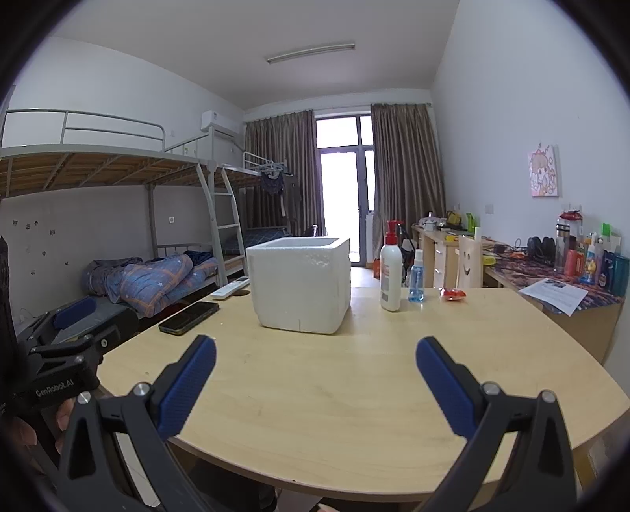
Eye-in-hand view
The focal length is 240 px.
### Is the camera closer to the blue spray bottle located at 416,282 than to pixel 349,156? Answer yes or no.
yes

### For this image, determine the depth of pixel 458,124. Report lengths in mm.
Maybe 2123 mm.

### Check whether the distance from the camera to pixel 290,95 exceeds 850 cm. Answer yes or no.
no

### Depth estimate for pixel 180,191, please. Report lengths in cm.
Around 268.1 cm.

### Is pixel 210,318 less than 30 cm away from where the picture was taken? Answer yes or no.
no

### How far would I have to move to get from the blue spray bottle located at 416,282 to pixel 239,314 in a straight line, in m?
Straight line: 0.427 m.

